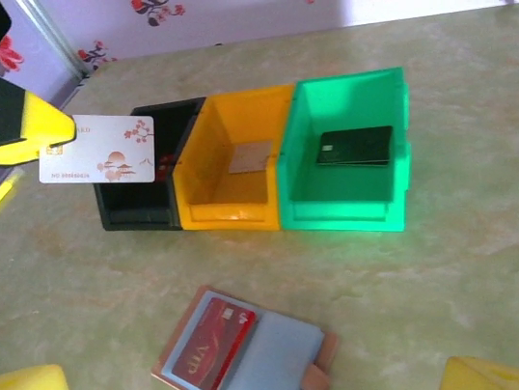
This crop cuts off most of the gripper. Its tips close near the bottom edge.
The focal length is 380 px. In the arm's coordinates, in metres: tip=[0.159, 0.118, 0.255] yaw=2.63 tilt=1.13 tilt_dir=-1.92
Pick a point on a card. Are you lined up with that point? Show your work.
Card: pixel (112, 149)
Spot straight below the gripper: below the picture
Error right in the picture ~ -0.132 m
Error up in the picture ~ 0.207 m
Picture right, in the arm's axes = (cos(yaw), sin(yaw)) = (cos(2.63), sin(2.63)) = (-0.872, 0.490)
Picture up, in the arm's axes = (-sin(yaw), cos(yaw)) = (-0.490, -0.872)
Move = error right * picture right + error up * picture up = -0.132 * (-0.872, 0.490) + 0.207 * (-0.490, -0.872) = (0.014, -0.245) m
Goal = tip + move = (0.159, 0.118) + (0.014, -0.245) = (0.173, -0.127) m
Distance to move = sqrt(0.014**2 + (-0.245)**2) = 0.245 m
Lined up (within 0.02 m)? 0.245 >= 0.02, so no
